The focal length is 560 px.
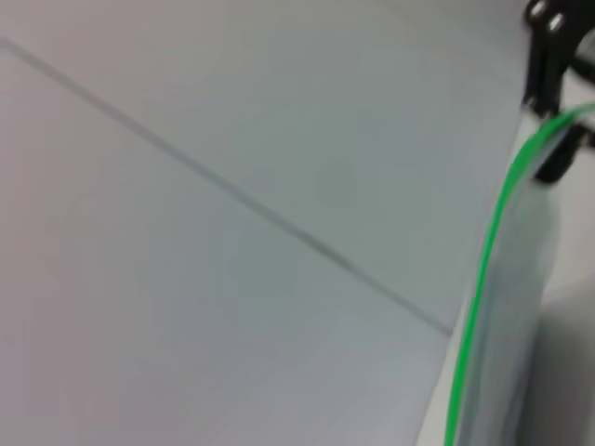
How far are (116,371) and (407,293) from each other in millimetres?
259

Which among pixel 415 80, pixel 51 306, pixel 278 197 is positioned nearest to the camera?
pixel 51 306

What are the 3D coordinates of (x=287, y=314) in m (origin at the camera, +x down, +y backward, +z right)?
(0.073, -0.463, -0.003)

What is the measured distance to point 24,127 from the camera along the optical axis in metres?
0.43

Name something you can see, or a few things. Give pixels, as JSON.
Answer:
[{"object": "zipper", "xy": [483, 269]}]

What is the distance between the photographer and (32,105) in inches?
17.11

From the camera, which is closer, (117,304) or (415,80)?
(117,304)

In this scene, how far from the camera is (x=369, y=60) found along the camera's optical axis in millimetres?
619

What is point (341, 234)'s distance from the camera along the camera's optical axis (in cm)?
51.6

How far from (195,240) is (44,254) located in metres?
0.11

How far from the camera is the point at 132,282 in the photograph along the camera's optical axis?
16.70 inches

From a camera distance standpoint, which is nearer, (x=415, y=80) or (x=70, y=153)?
(x=70, y=153)

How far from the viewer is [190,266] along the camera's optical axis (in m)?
0.45

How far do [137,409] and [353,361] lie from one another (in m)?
0.17

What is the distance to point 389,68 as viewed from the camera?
0.63 meters

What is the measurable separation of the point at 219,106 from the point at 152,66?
0.218 feet

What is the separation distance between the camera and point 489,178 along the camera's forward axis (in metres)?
0.62

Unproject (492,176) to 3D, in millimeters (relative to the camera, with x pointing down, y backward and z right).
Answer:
(-54, -621, 219)
